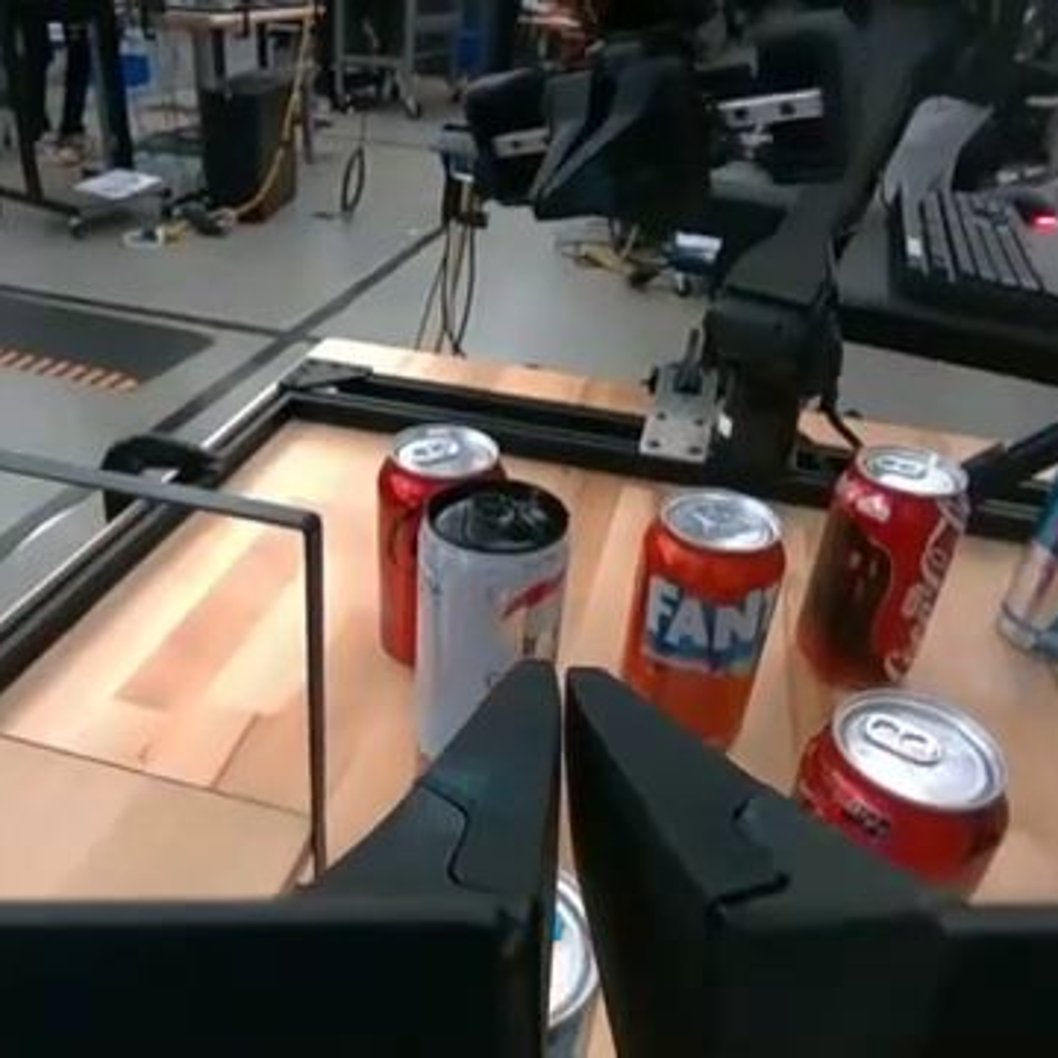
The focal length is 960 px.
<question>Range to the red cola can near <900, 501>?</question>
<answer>46.7 cm</answer>
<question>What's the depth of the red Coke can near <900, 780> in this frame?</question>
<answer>29.6 cm</answer>
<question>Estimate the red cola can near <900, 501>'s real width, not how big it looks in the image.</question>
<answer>6.1 cm</answer>
